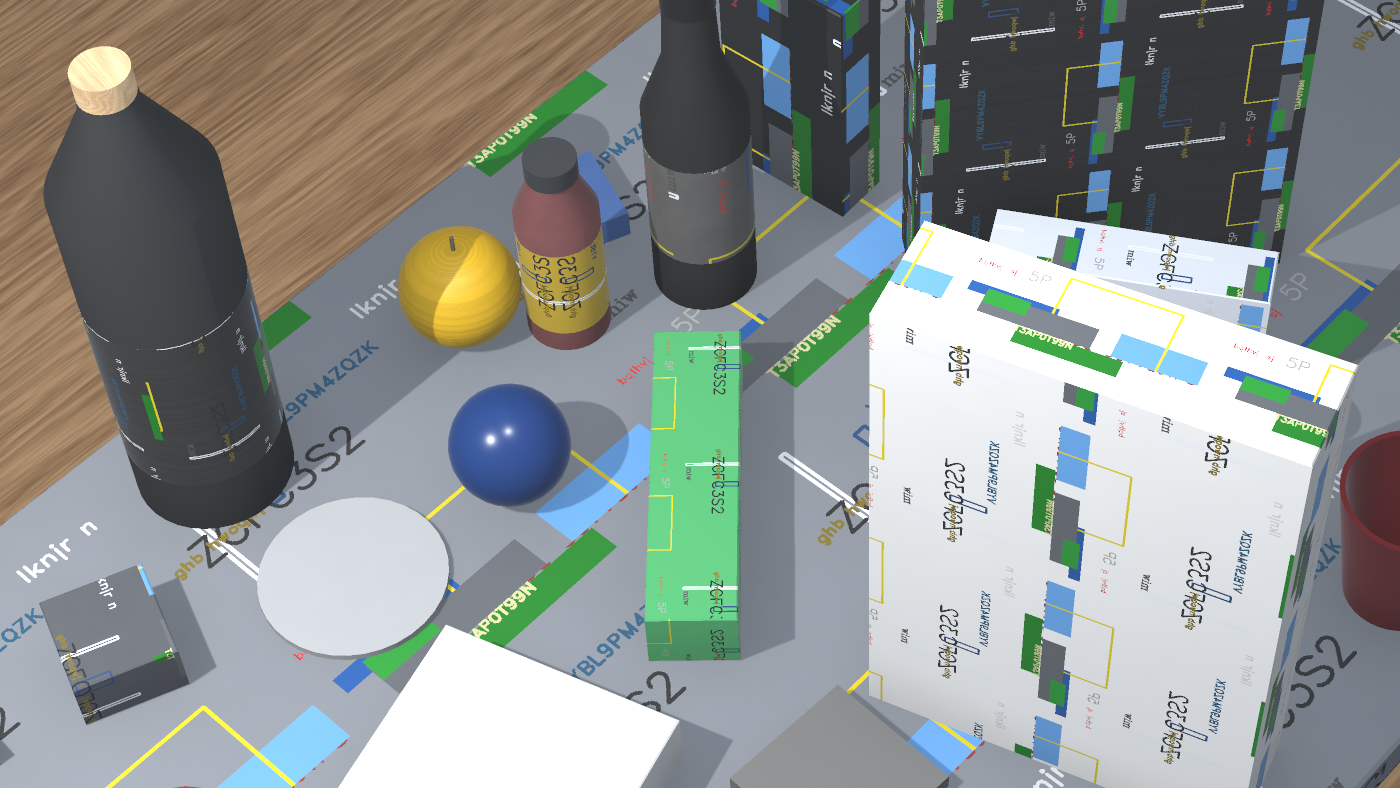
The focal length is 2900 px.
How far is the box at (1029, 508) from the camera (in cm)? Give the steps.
Real span ≈ 21.2 cm
Edge pixels: (869, 455), (1308, 601)
Span in pixels = √((1308 - 869)² + (601 - 455)²) = 463 px
Depth = focal length × real span / span in pixels = 2900 × 21.2 / 463 = 132.8 cm
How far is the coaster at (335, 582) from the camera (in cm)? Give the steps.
Real span ≈ 10.2 cm
Edge pixels: (260, 603), (446, 553)
Span in pixels = √((446 - 260)² + (603 - 553)²) = 193 px
Depth = focal length × real span / span in pixels = 2900 × 10.2 / 193 = 153.3 cm
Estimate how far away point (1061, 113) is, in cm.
154.7
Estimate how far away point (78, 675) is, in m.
1.491
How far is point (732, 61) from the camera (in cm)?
167.8
